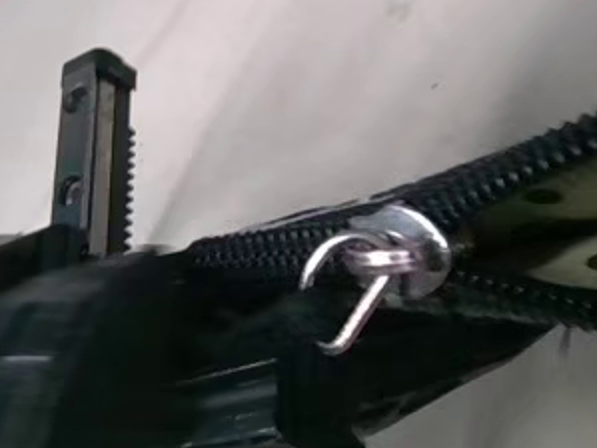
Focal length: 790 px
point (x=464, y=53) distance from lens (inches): 9.1
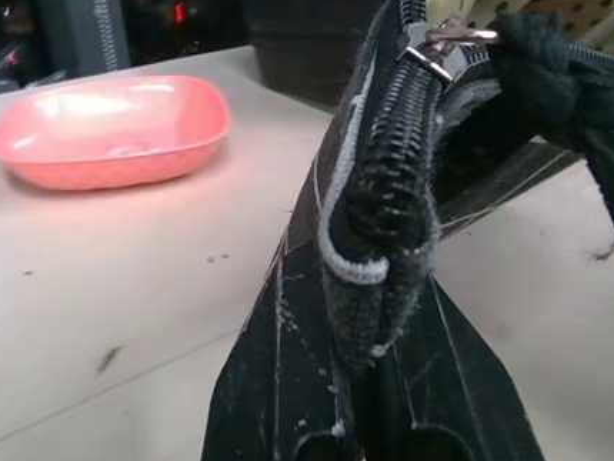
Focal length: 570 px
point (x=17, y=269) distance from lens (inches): 11.5
